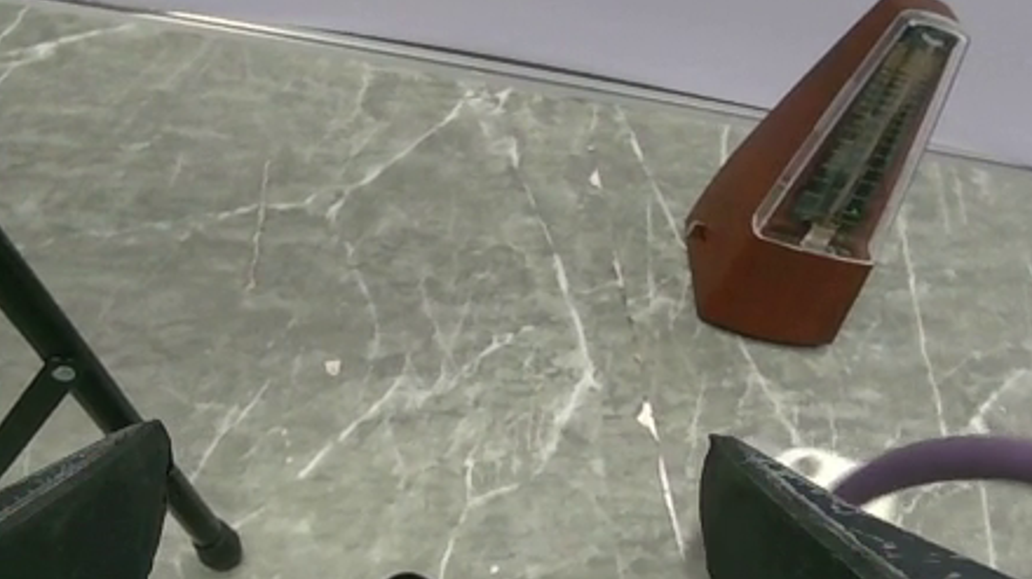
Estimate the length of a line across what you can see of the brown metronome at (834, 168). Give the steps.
Physical size ≈ 9.3 cm
Endpoints: (756, 129), (899, 200)
Size in the image = √((899 - 756)² + (200 - 129)²) = 160 px
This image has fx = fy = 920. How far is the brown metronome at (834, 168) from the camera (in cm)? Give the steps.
Distance = focal length · physical size / size in the image = 920 · 9.3 / 160 = 53.5 cm
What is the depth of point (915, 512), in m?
0.524
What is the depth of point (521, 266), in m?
0.566
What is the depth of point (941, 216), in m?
0.719
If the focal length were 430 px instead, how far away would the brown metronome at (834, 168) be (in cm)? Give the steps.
Distance = focal length · physical size / size in the image = 430 · 9.3 / 160 = 25.0 cm
